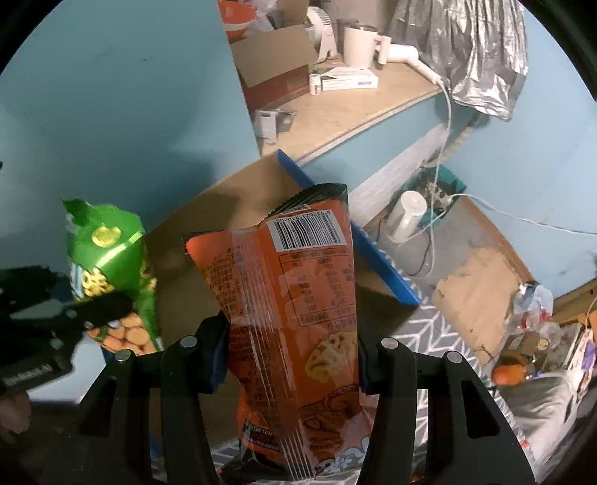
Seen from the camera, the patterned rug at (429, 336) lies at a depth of 239 mm.
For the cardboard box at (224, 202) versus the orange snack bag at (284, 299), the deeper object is the cardboard box.
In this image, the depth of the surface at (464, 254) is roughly 939 mm.
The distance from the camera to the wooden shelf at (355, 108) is 386 mm.
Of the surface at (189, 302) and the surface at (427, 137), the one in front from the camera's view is the surface at (189, 302).
